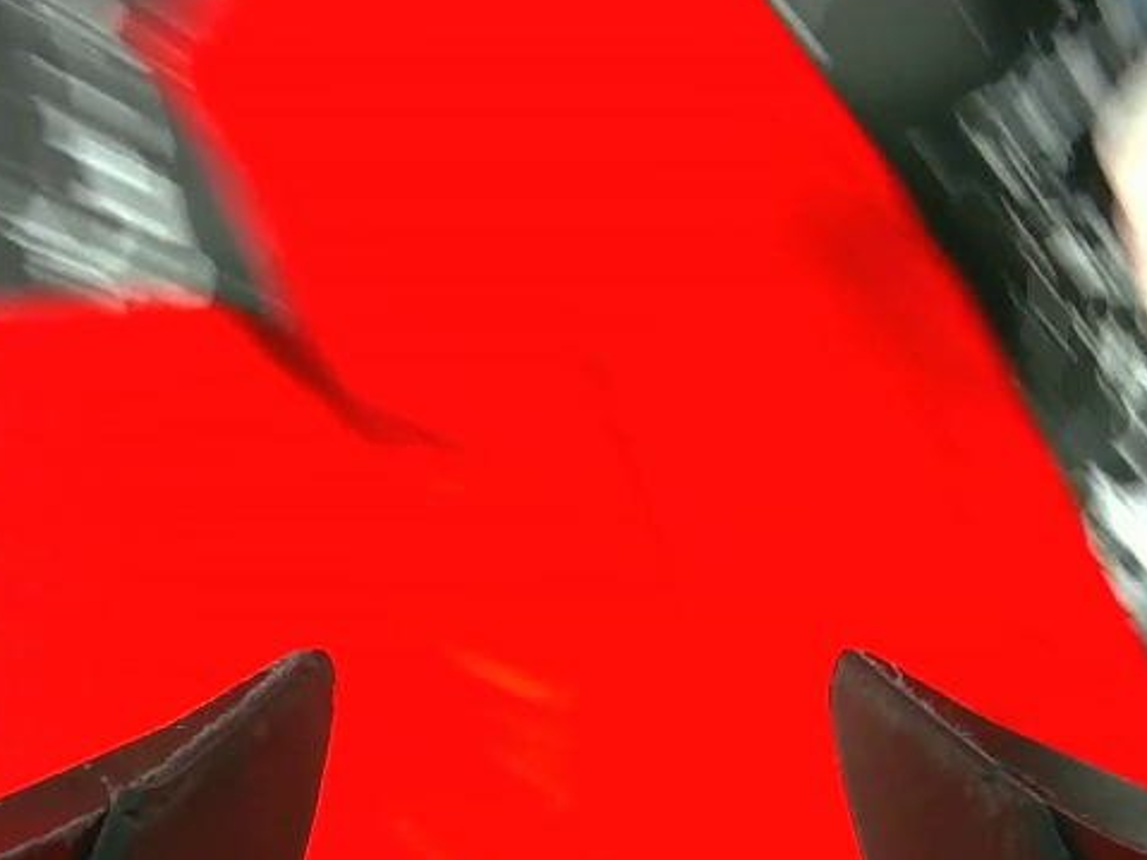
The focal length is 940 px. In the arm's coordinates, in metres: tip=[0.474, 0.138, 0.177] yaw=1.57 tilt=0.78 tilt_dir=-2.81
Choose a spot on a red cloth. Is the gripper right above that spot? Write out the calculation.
Red cloth: at (583, 221)
Going straight down, the gripper lands at: (738, 544)
Gap right in the picture ≈ -0.049 m
Gap up in the picture ≈ 0.101 m
Picture right, in the arm's axes = (cos(yaw), sin(yaw)) = (cos(1.57), sin(1.57)) = (0.001, 1.000)
Picture up, in the arm's axes = (-sin(yaw), cos(yaw)) = (-1.000, 0.001)
Move = gap right · picture right + gap up · picture up = -0.049 · (0.001, 1.000) + 0.101 · (-1.000, 0.001) = (-0.101, -0.049) m
Goal = tip + move = (0.474, 0.138) + (-0.101, -0.049) = (0.373, 0.089) m
Distance to move = √((-0.101)² + (-0.049)²) = 0.112 m
Lined up (within 0.02 m)? 0.112 ≥ 0.02, so no
